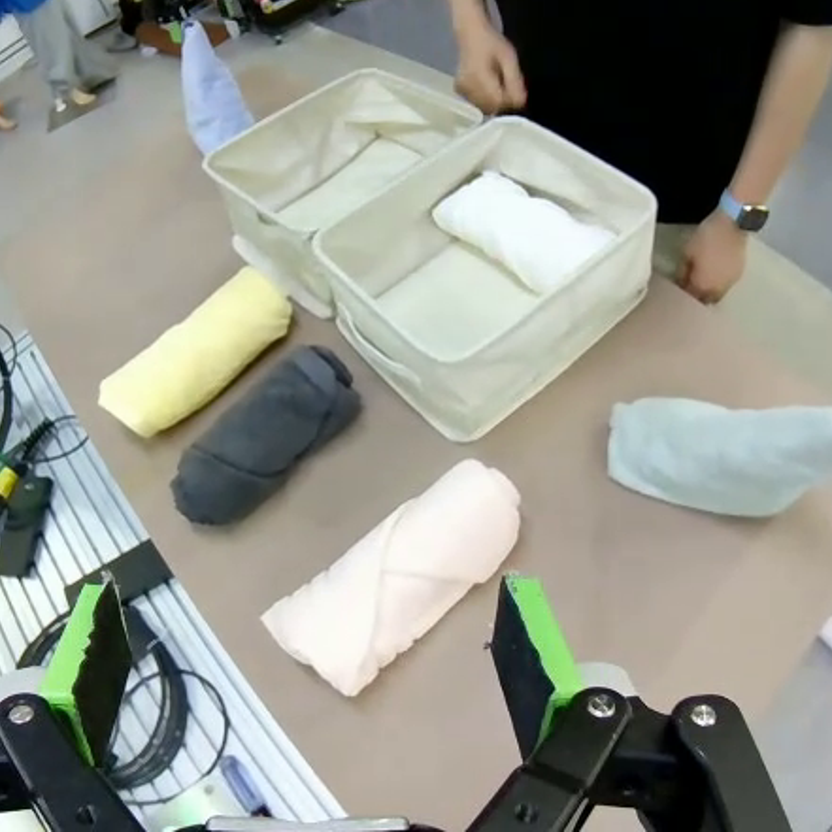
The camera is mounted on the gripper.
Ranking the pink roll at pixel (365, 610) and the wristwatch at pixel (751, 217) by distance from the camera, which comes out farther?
wristwatch
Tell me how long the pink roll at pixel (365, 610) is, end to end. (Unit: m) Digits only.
0.220
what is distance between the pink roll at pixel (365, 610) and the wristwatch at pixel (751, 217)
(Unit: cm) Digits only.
59.0
